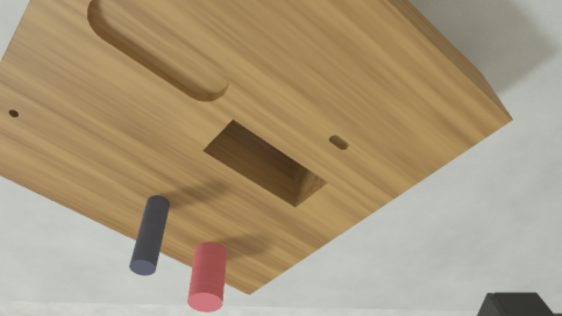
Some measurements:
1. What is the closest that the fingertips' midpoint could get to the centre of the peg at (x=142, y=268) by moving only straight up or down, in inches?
4.1 in
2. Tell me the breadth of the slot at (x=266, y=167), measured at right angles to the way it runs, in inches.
0.9 in
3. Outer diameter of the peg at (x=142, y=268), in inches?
0.5 in
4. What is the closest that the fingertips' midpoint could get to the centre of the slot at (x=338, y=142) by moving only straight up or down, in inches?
2.5 in
